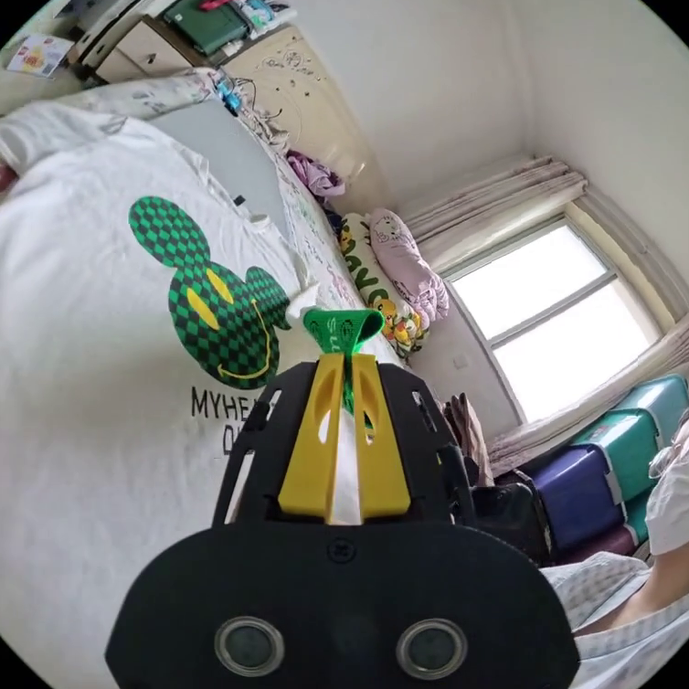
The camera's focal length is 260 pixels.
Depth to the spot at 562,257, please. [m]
About 1.634 m
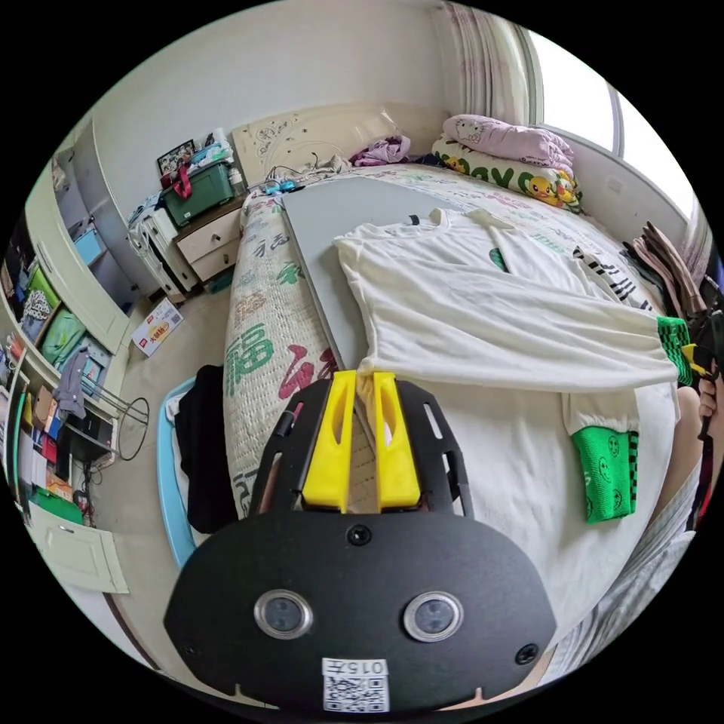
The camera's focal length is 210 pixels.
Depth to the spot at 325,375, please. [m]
About 0.211 m
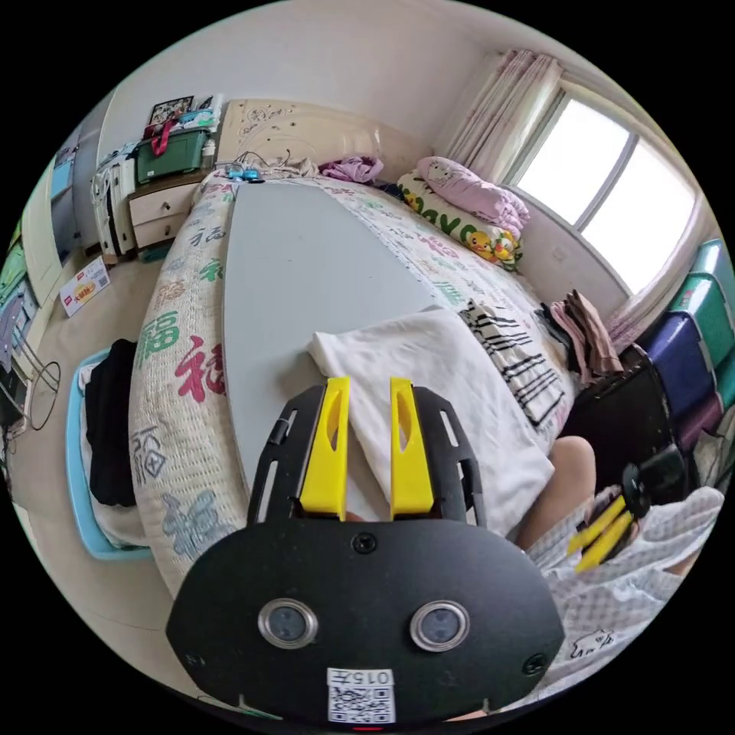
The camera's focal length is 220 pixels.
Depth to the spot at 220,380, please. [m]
About 0.224 m
